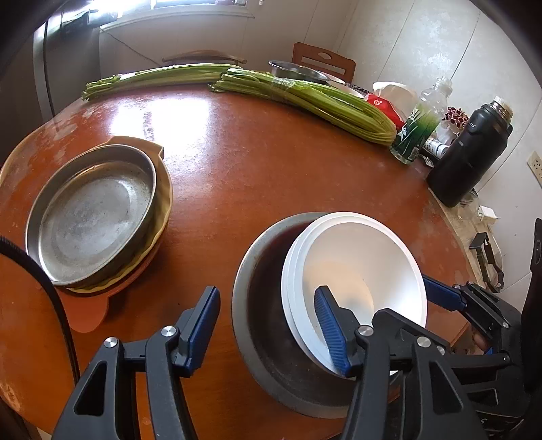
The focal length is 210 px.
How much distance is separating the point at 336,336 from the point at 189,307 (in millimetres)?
106

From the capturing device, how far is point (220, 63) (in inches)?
34.43

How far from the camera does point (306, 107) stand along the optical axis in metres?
0.354

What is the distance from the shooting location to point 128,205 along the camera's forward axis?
0.140m

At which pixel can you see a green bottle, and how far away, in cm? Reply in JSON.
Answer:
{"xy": [419, 122], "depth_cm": 28.8}

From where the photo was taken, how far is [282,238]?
0.447ft

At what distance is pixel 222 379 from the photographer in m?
0.117

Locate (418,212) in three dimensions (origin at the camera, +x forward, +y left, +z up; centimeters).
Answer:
(28.1, -24.9, 4.0)

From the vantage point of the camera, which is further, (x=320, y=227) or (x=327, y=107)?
(x=327, y=107)

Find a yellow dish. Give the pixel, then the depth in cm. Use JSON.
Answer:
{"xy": [164, 203], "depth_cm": 13.0}

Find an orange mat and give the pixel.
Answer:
(91, 317)

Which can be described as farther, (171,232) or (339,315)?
(171,232)

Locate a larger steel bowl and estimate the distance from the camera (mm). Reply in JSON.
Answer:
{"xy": [268, 325], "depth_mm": 118}

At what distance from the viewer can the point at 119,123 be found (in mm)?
241

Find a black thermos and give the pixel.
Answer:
(471, 155)

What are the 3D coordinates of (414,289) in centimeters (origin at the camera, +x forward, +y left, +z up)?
(12.1, -10.6, -3.9)

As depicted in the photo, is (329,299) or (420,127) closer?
(329,299)

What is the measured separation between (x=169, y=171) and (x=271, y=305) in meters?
0.181

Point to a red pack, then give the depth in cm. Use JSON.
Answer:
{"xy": [382, 105], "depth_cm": 36.8}

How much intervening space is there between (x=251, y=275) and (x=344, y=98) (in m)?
0.410

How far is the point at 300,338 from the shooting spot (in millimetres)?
87

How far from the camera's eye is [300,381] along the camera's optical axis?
9.9cm

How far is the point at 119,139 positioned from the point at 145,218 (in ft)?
0.354
